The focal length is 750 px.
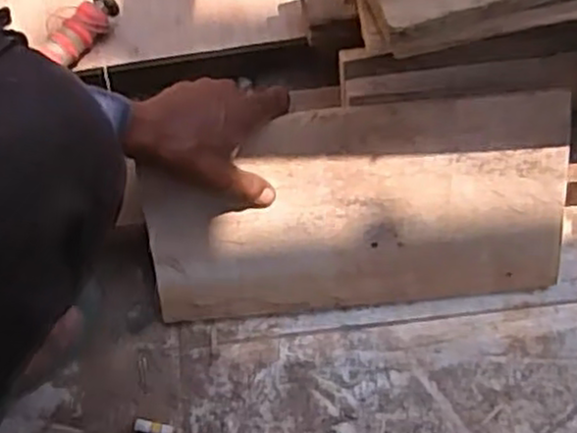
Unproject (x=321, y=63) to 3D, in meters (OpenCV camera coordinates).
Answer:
(0.033, -0.154, 0.759)

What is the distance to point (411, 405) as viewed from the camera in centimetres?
63.3

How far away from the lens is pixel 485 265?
639 mm

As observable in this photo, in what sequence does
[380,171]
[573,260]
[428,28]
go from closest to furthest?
[428,28] < [380,171] < [573,260]

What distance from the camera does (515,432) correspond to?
62.3cm

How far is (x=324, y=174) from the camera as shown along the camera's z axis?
602 millimetres

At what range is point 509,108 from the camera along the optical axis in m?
0.59

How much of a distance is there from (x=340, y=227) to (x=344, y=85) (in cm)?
11.5

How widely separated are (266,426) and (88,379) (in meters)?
0.16

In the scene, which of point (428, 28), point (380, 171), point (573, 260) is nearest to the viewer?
point (428, 28)

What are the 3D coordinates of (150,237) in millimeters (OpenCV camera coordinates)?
(-116, 17, 624)

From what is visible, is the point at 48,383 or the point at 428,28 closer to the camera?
the point at 428,28

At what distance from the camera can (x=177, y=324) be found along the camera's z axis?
65.9 cm

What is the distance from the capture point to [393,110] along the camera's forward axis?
0.59 meters

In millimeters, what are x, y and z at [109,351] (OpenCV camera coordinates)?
(-156, 118, 646)

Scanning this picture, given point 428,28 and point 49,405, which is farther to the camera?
point 49,405

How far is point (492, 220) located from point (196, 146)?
0.25m

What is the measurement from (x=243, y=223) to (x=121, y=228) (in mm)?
104

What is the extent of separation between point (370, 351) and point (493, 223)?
151 mm

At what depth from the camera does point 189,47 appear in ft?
2.29

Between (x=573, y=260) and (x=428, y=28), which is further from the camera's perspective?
(x=573, y=260)

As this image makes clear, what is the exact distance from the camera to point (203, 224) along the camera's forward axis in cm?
61.9

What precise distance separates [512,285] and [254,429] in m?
0.26
